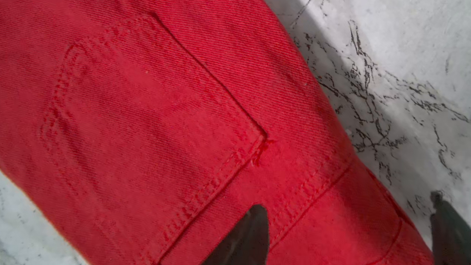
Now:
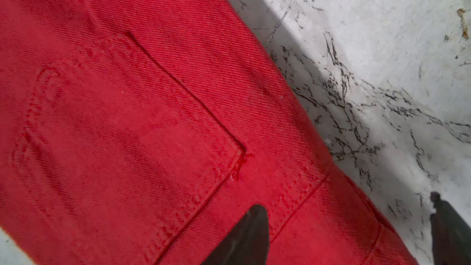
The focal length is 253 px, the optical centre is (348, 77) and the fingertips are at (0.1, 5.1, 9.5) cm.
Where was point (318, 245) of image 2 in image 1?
[338, 235]
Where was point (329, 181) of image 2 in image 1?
[351, 172]
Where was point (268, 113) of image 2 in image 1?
[292, 99]
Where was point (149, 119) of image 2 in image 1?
[172, 100]
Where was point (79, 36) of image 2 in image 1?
[105, 15]
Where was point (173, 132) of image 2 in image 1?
[195, 115]
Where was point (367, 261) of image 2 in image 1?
[388, 255]
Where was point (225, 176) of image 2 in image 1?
[245, 161]
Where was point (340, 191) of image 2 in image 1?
[362, 183]
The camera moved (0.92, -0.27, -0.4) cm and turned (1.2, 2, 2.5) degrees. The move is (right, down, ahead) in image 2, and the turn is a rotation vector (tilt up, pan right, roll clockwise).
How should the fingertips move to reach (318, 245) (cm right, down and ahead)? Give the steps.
Same point in image 1: (338, 235)
Lens distortion: small
Without the rotation = (338, 235) rotated by (-1.2, -2, -2.5) degrees = (336, 243)
Parallax in x = 336 − 318 = 18 px
Pixels from centre = 336 − 348 = -12 px
Depth = (focal length × move right − pixels from centre × move ahead) / parallax = (253 × 0.92 − (-12) × (-0.4)) / 18 = (232.76 − 4.8) / 18 = 227.96 / 18 = 12.7 cm
Right of the camera ≈ -1.5 cm
Down from the camera ≈ 7.9 cm
From the fingertips = (right, down, depth) − fingertips = (-1.5, 7.9, 12.7) − (0.1, 5.1, 9.5) = (-1.6, 2.8, 3.2) cm
Would the fingertips close on that exact spot? no
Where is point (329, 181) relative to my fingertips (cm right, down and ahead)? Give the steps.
Same point in image 1: (351, 172)
Lens distortion: small
Without the rotation = (351, 172) rotated by (-1.2, -2, -2.5) degrees = (346, 178)
Parallax in x = 346 − 329 = 17 px
Pixels from centre = 346 − 348 = -2 px
Depth = (focal length × move right − pixels from centre × move ahead) / parallax = (253 × 0.92 − (-2) × (-0.4)) / 17 = (232.76 − 0.8) / 17 = 231.96 / 17 = 13.6 cm
Right of the camera ≈ -1.0 cm
Down from the camera ≈ 5.2 cm
From the fingertips = (right, down, depth) − fingertips = (-1.0, 5.2, 13.6) − (0.1, 5.1, 9.5) = (-1.1, 0.1, 4.1) cm
Would the fingertips close on that exact spot? no
